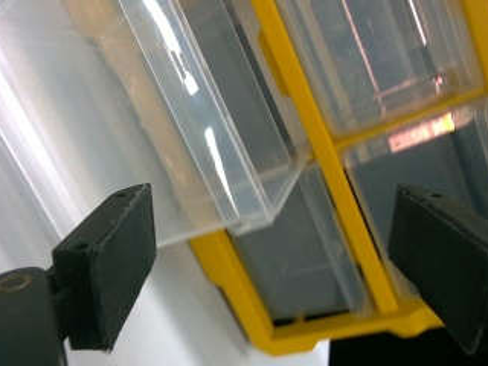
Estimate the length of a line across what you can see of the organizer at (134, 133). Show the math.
Physical span ≈ 12.0 cm
Edge pixels: (54, 160), (243, 53)
Apparent span = √((243 - 54)² + (160 - 53)²) = 217 px
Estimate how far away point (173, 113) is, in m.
0.106
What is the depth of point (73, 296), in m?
0.066
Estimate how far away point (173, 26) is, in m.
0.101
